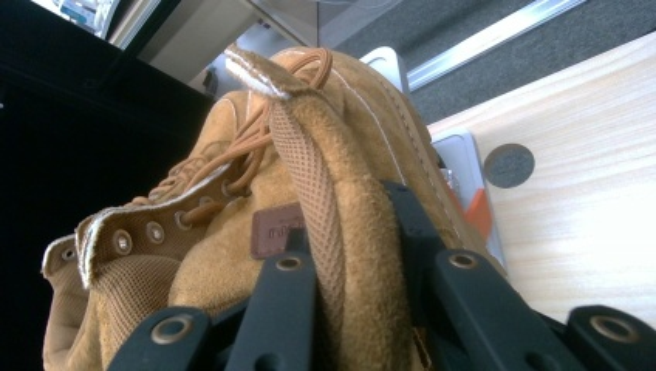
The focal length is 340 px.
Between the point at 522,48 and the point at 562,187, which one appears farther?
the point at 522,48

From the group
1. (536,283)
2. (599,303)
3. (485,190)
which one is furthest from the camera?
(485,190)

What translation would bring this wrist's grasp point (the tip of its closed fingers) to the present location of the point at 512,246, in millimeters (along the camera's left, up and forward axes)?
(-172, -53, 214)

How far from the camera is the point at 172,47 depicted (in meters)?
1.83

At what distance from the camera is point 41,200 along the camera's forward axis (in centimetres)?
112.5

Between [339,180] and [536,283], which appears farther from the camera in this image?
[536,283]

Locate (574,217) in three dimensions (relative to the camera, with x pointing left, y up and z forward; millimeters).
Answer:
(-222, -28, 300)

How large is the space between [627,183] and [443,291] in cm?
31.5

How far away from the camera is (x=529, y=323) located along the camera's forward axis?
5.5cm

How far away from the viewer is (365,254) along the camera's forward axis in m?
0.07

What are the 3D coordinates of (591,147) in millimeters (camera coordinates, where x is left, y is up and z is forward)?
(-242, 35, 305)

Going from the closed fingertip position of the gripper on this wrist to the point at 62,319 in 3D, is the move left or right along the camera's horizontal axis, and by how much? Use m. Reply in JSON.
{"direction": "left", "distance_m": 0.189}

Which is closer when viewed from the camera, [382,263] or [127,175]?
[382,263]

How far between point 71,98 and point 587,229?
1447mm

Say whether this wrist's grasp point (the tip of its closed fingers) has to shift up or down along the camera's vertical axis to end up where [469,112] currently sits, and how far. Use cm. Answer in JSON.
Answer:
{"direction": "up", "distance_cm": 9.3}

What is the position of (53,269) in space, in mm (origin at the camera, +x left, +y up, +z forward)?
(193, -59, 235)

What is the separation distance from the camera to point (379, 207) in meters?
0.07

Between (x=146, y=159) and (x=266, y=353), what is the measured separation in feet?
4.90

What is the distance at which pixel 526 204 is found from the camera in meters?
0.33

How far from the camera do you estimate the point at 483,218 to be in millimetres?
318

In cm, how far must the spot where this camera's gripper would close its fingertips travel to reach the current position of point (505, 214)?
28.5

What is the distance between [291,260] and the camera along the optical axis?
76mm

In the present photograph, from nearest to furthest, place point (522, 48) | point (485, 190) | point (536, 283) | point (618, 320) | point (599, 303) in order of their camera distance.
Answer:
point (618, 320), point (599, 303), point (536, 283), point (485, 190), point (522, 48)

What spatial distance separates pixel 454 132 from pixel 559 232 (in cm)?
15.0

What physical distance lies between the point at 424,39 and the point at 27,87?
1.38 meters

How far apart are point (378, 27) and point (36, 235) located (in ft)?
5.02

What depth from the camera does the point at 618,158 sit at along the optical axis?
29.0cm
